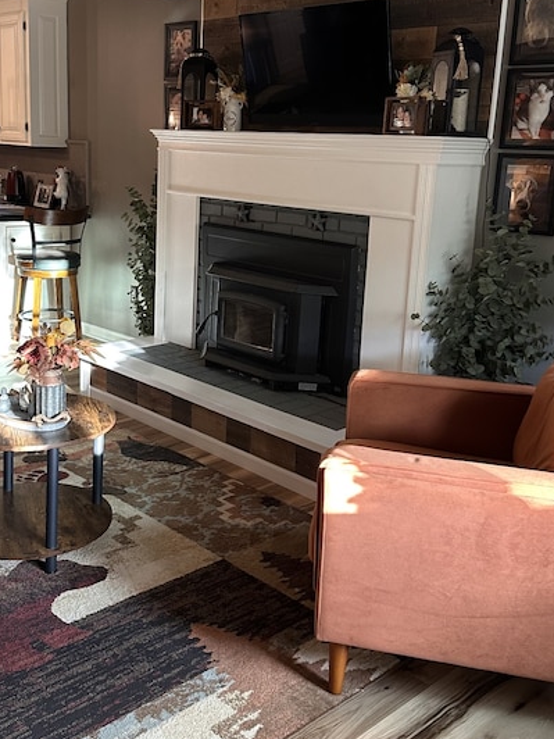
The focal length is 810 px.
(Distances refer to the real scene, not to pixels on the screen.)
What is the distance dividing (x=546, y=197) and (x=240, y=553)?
6.60 feet

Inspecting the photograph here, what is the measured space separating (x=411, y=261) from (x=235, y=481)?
1292 mm

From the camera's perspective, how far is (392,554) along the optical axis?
2173 mm

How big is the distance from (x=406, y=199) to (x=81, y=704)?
8.14 feet

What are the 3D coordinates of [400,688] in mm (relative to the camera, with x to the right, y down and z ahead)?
(352, 914, 2447)

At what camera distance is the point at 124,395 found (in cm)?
458

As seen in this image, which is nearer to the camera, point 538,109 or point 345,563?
point 345,563

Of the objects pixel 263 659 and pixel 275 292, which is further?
pixel 275 292

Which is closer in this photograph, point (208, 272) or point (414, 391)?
point (414, 391)

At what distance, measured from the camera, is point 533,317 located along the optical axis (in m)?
3.69

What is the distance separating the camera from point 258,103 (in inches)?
178

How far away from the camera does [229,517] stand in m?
3.41

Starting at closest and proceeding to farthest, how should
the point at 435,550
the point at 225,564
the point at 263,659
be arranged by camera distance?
the point at 435,550
the point at 263,659
the point at 225,564

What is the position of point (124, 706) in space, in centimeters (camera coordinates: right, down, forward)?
(-42, 92, 230)

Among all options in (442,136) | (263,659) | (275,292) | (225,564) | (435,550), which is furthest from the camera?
(275,292)

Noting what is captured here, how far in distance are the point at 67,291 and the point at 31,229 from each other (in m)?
0.78

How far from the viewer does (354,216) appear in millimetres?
3982

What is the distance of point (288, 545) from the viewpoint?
322cm

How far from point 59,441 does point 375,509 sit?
3.79 ft

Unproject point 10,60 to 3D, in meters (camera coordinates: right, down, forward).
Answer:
(-1.97, -2.28, 5.76)

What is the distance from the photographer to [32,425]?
280cm

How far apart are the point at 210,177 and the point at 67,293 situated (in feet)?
6.71

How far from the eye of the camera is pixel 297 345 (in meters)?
4.25
